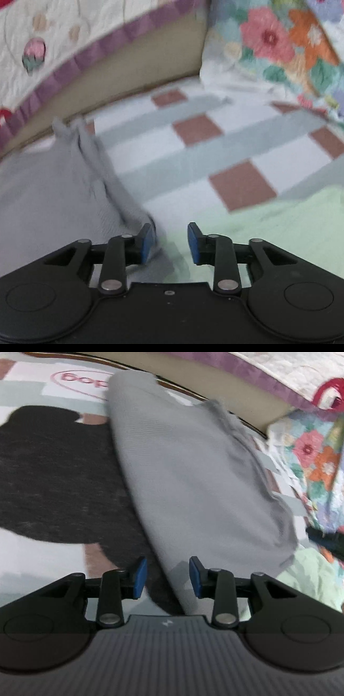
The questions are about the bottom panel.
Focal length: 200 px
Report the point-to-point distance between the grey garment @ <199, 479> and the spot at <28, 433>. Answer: 20.6 centimeters
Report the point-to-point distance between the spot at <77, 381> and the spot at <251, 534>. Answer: 34.1 centimeters
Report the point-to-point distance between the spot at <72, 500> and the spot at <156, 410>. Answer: 15.6 centimeters
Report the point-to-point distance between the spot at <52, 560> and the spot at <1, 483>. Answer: 8.4 centimeters
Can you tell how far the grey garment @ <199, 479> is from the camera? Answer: 23.9 centimeters
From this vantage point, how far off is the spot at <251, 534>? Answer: 25.4 centimeters
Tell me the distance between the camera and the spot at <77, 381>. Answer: 21.4 centimeters
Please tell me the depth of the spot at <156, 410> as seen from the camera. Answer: 22.2 centimeters
